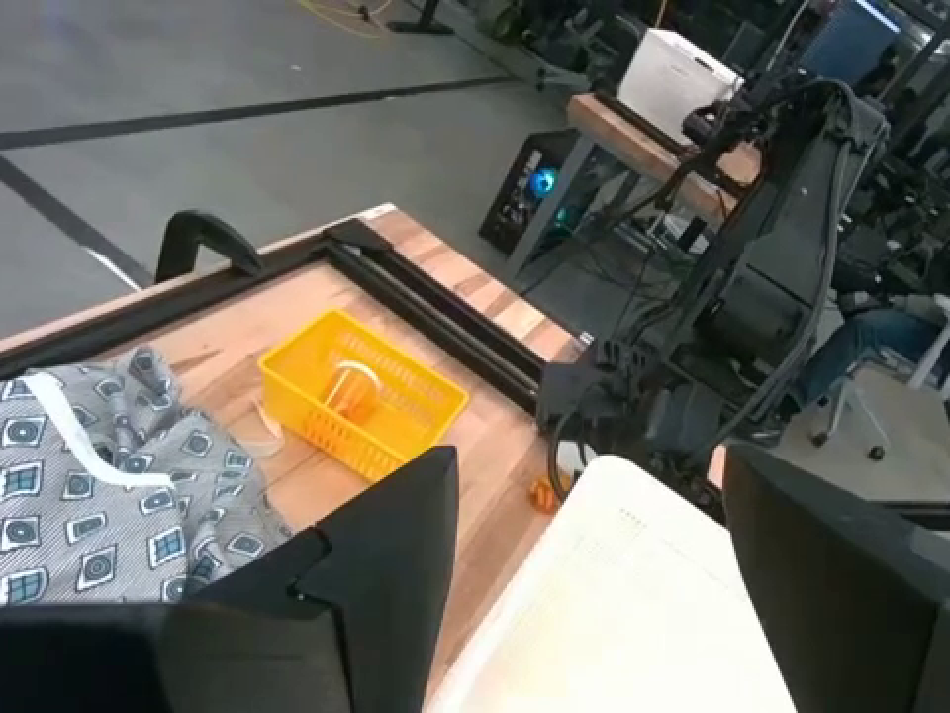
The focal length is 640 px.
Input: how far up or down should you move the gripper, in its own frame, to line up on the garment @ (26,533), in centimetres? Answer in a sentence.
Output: The up/down offset of the garment @ (26,533) from the tool axis, in the gripper's frame, is 11.7 centimetres down.
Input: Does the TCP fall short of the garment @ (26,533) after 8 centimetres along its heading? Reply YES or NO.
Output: YES
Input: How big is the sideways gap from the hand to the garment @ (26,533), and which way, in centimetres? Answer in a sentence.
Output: Compared with the fingertips, the garment @ (26,533) sits off to the side by 24.7 centimetres left.
